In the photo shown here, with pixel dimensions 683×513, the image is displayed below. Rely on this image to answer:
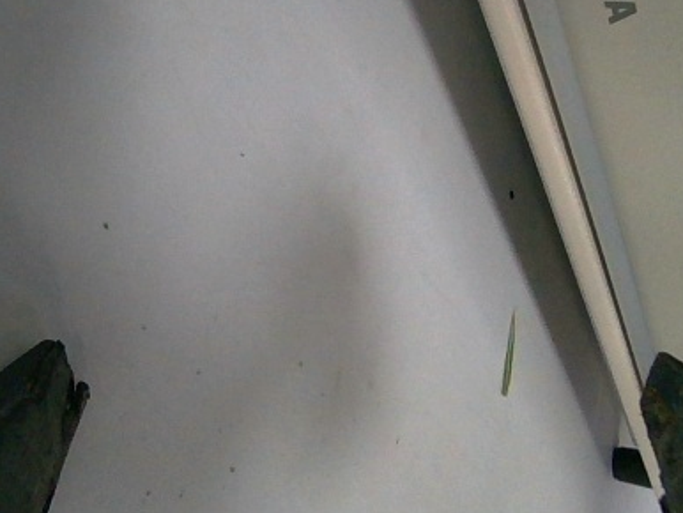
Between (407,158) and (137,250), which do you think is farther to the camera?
(407,158)

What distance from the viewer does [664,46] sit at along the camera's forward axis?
160 millimetres

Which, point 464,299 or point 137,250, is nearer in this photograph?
point 137,250

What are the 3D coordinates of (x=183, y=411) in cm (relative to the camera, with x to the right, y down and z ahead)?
(-2.7, 2.6, 11.9)

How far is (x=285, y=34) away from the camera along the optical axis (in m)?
0.144

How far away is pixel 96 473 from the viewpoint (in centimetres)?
10.2

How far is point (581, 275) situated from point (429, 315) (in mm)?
50

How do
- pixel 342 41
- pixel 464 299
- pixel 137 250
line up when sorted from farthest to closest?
pixel 464 299, pixel 342 41, pixel 137 250

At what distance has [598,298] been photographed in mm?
218

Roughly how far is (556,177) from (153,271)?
4.73 inches

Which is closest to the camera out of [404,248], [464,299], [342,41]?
[342,41]

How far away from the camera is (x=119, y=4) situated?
107mm

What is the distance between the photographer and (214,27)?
12.5cm

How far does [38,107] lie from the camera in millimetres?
95

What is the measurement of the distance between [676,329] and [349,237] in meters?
0.120

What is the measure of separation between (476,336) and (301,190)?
0.104 m

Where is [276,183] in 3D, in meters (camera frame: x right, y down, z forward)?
(-0.013, -0.015, 0.140)

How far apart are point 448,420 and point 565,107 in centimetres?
9.4

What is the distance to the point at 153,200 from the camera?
0.113 m

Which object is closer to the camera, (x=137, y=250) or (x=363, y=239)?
(x=137, y=250)

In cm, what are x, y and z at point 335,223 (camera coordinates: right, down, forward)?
(-0.2, -0.7, 15.9)

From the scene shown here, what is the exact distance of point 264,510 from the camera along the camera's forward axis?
0.137m

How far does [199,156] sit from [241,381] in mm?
42
